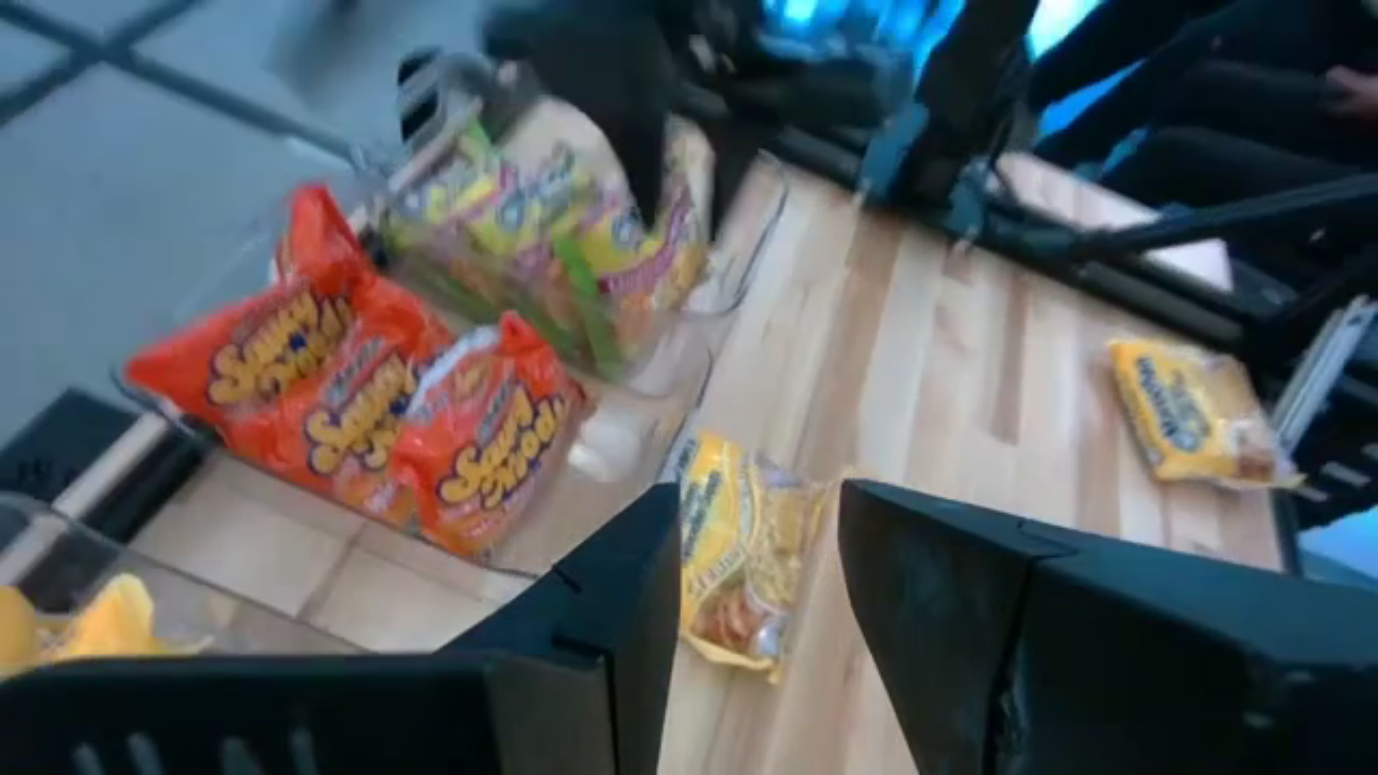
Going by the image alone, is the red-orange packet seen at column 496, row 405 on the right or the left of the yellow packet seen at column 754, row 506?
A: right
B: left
B
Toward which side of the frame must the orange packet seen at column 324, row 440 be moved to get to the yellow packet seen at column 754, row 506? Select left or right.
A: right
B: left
A
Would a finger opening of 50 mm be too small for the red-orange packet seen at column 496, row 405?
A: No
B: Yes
B
